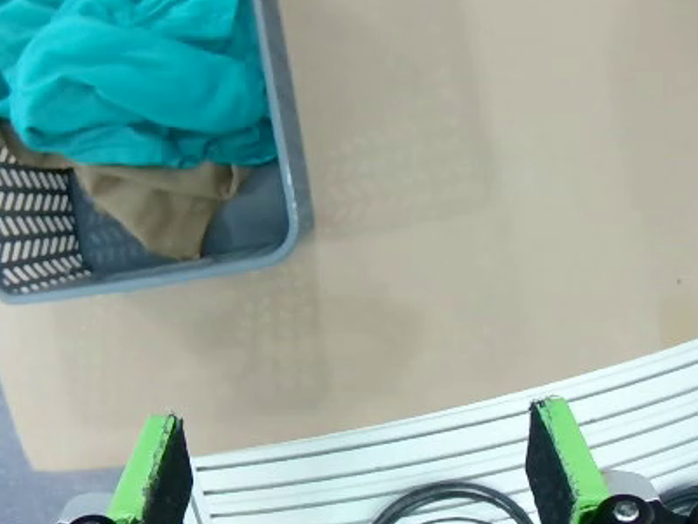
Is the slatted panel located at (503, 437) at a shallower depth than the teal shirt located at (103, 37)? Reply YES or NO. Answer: NO
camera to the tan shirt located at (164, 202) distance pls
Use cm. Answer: 45.1 cm
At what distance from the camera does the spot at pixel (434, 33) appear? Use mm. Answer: 468 mm
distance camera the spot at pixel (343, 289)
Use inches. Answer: 19.4 in
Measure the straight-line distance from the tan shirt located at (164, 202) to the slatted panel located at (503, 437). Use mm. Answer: 416 mm
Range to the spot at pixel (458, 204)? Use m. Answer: 0.478 m
